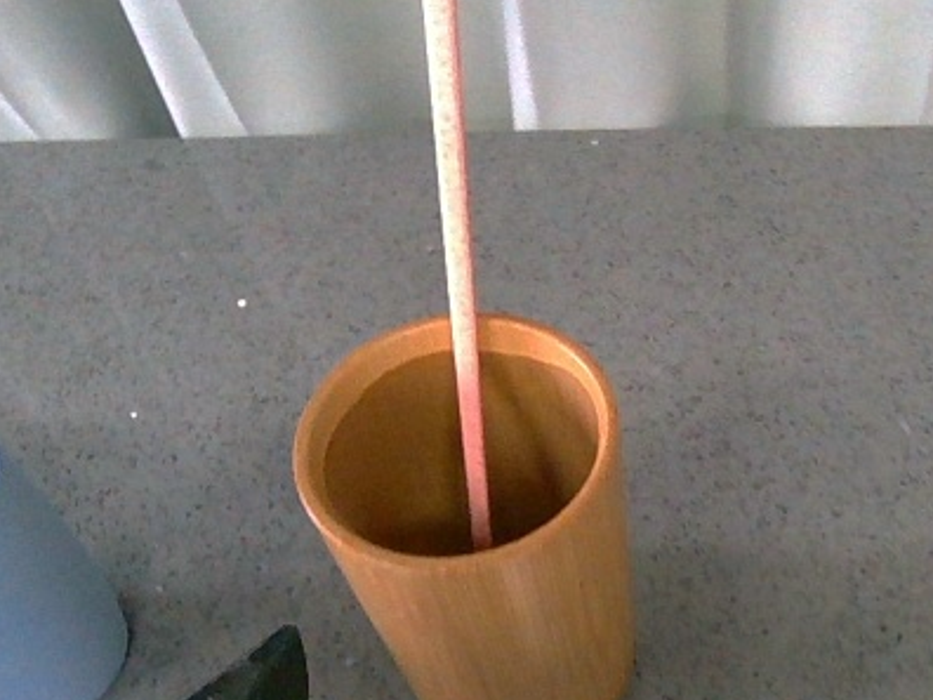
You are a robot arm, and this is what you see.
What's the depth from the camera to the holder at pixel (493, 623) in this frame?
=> About 230 millimetres.
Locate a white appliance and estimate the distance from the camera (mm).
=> This image doesn't seem to have a white appliance in it.
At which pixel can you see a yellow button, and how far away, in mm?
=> This photo doesn't show any yellow button.
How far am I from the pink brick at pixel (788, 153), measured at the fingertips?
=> The camera can't see the pink brick from here.
